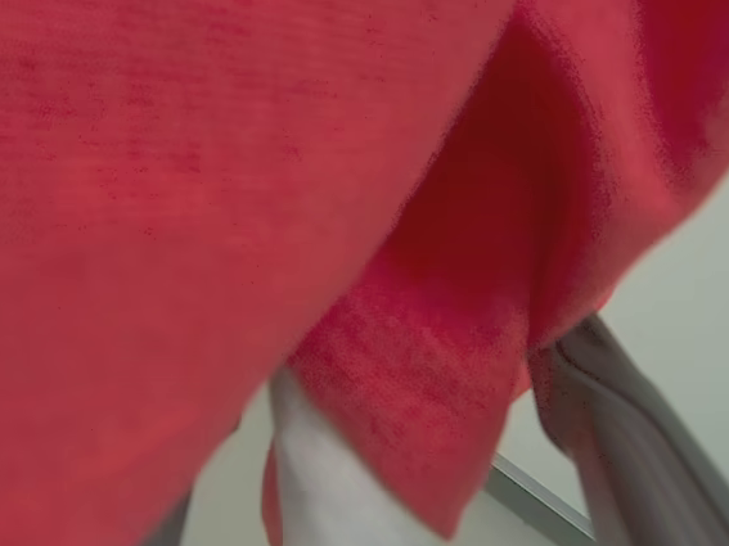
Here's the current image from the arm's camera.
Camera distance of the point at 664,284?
619 mm
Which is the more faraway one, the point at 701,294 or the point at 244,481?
the point at 244,481
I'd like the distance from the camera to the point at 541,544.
783 mm
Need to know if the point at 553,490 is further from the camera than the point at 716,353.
yes
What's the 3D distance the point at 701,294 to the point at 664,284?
34 mm
